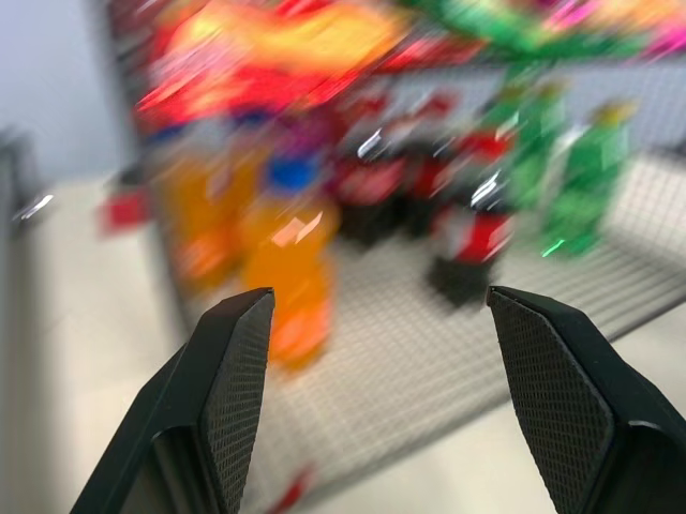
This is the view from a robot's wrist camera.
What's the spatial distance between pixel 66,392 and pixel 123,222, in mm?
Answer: About 235mm
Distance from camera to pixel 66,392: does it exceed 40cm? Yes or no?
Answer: No
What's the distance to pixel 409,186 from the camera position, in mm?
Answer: About 415mm
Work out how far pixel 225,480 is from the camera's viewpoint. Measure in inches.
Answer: About 2.6in
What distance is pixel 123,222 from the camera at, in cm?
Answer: About 46.9cm
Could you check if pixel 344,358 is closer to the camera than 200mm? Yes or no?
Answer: No
